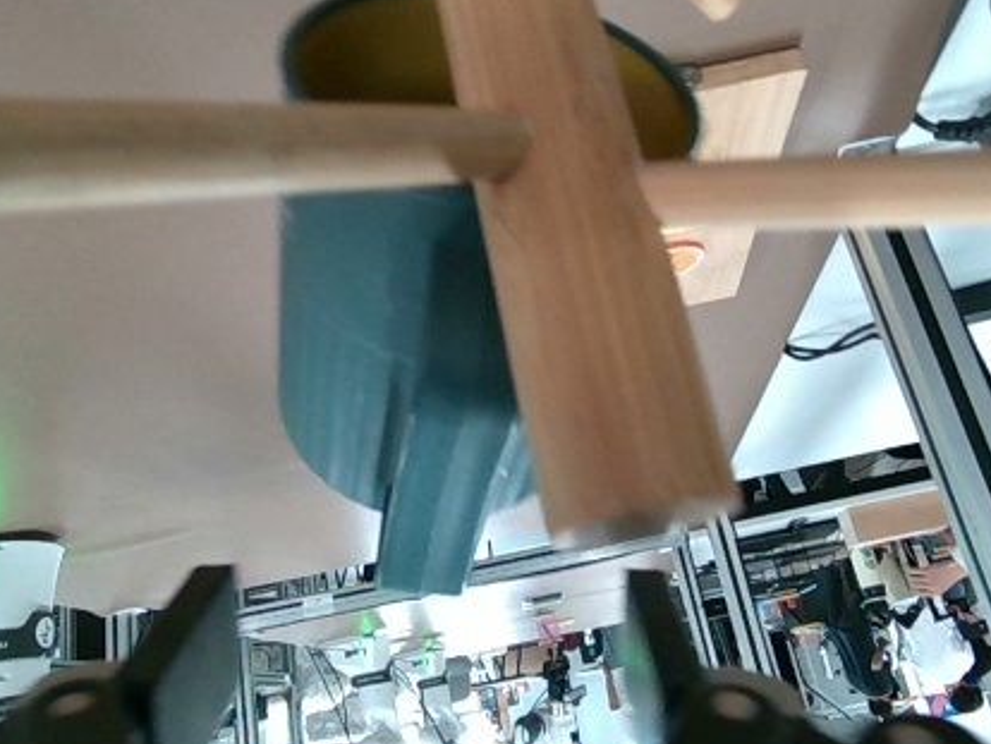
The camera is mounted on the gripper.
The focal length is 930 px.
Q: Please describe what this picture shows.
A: The picture shows a dark teal mug-like container with a yellowish interior behind a wooden rack with pegs, with black gripper fingers at the lower edge and a cluttered workspace with metal frames and people in the background.
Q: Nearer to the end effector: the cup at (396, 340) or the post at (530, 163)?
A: Go with the cup.
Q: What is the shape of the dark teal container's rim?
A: Round
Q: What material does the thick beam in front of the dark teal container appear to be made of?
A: The beam appears to be made of light-coloured wood.
